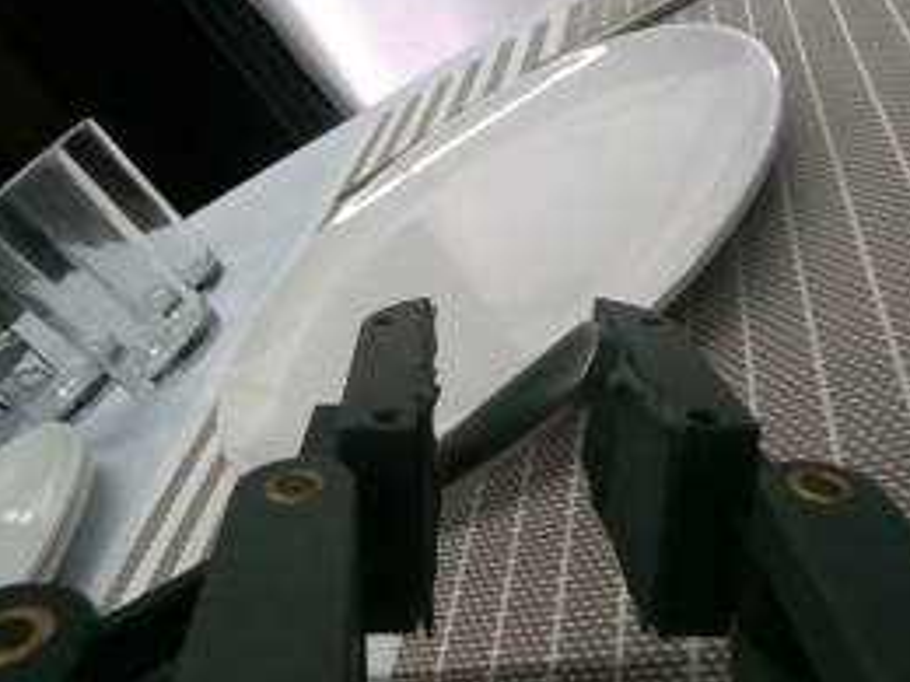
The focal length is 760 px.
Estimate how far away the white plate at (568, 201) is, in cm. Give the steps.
True span ≈ 19.1 cm
Opposite edges: (222, 406), (779, 83)
Span in the image = sqrt((779 - 222)^2 + (406 - 83)^2) = 644 px
Depth = focal length * true span / span in the image = 760 * 19.1 / 644 = 22.5 cm
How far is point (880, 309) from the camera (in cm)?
14.5
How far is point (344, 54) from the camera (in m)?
1.979
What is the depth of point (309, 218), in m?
0.420
